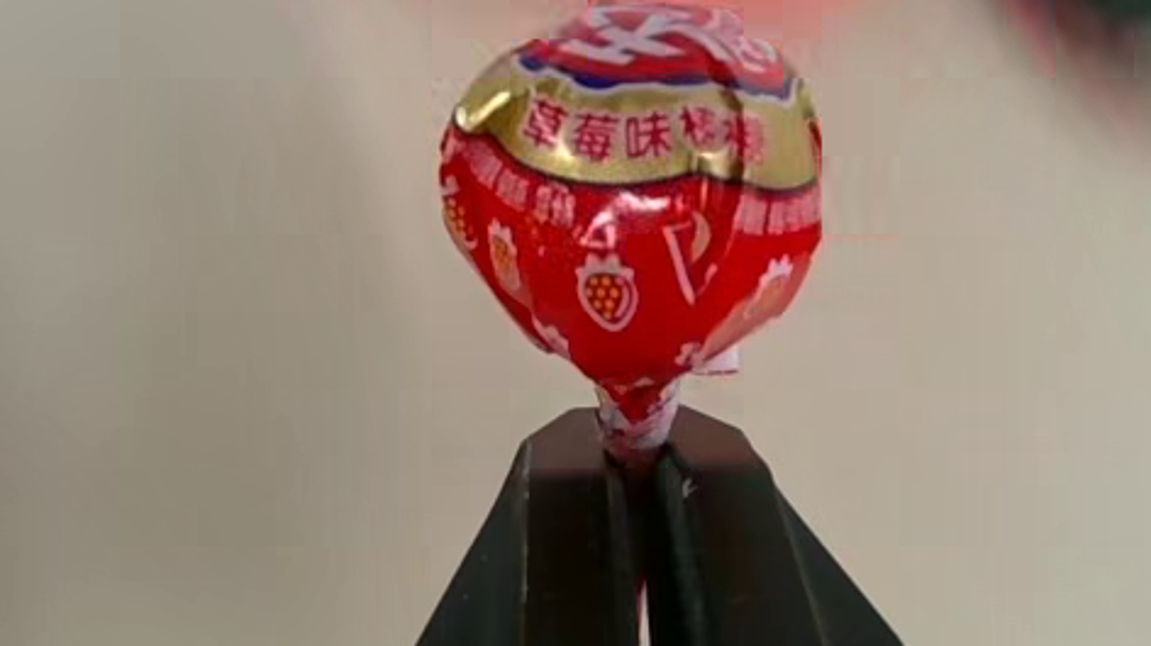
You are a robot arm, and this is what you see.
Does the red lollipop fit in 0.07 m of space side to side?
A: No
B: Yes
B: Yes
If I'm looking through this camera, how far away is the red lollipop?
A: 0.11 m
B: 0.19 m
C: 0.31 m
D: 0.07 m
D: 0.07 m
